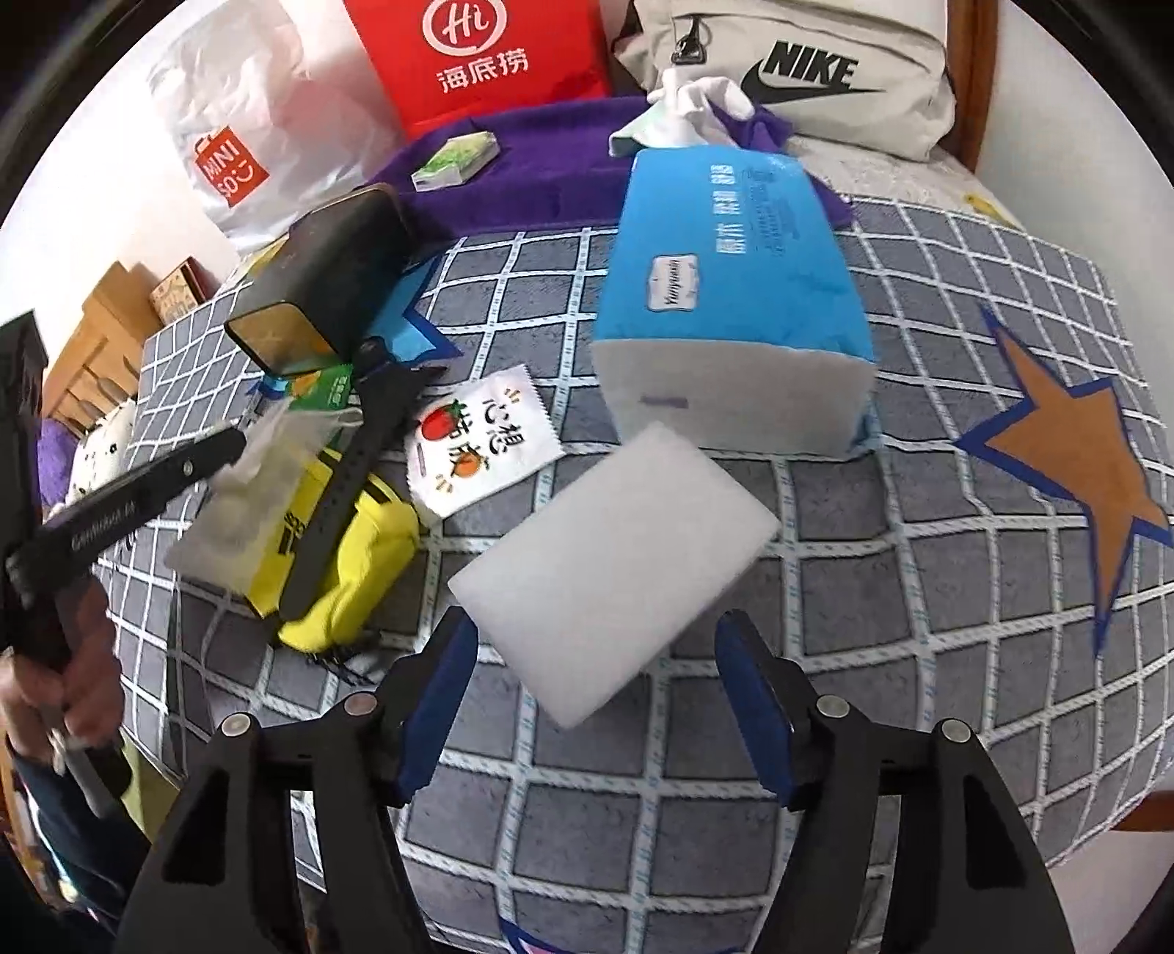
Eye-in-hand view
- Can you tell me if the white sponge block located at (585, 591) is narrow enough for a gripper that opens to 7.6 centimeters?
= yes
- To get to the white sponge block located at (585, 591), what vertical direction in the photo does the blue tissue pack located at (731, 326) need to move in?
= down
